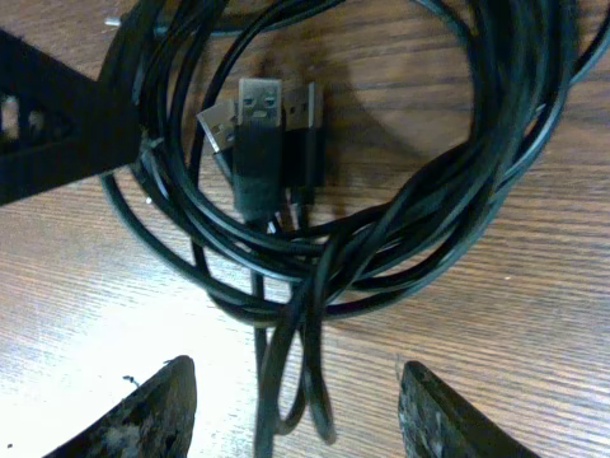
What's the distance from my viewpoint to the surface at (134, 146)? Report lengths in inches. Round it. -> Approximately 4 in
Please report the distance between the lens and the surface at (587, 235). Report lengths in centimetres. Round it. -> Approximately 10 cm
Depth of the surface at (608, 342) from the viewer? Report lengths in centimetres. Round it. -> Approximately 10 cm
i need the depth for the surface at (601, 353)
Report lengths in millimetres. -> Approximately 106 mm
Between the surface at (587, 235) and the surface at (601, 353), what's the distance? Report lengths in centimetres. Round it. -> Approximately 3 cm
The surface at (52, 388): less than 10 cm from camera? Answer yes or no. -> No
